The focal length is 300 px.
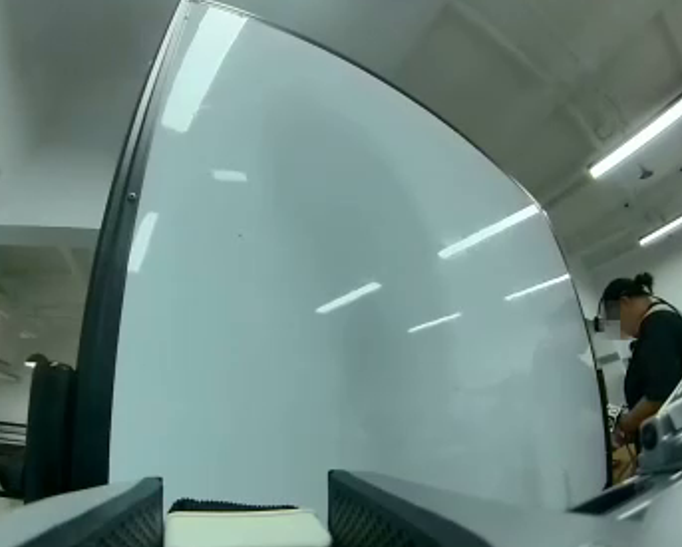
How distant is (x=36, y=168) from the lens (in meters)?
1.15

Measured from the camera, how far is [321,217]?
265mm

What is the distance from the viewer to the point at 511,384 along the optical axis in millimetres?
374

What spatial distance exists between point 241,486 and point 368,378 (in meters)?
0.12

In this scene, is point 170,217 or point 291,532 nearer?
point 291,532

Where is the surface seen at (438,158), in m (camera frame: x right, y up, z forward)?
(0.169, 0.194, 0.529)

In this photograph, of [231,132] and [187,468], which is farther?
[231,132]

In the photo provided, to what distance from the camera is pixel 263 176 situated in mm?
246

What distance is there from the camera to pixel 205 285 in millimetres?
170

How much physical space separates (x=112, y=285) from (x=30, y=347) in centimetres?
464.5

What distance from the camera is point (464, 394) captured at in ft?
0.96

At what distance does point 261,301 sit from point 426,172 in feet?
1.20

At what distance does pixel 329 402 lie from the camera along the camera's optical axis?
19.0cm

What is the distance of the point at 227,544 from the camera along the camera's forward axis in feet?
0.18

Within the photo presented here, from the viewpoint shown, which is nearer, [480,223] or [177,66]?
[177,66]

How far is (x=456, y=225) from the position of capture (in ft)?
1.45

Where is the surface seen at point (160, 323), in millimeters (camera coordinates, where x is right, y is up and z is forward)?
(-97, -25, 142)

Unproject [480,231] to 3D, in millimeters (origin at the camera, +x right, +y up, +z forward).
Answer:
(221, 69, 498)

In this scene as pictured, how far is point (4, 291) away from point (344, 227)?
4630mm

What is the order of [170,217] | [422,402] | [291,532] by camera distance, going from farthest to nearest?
[422,402] > [170,217] > [291,532]

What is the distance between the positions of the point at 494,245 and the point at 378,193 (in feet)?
0.90

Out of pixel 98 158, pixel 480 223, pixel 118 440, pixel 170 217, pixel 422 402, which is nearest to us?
pixel 118 440

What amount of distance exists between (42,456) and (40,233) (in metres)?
1.79
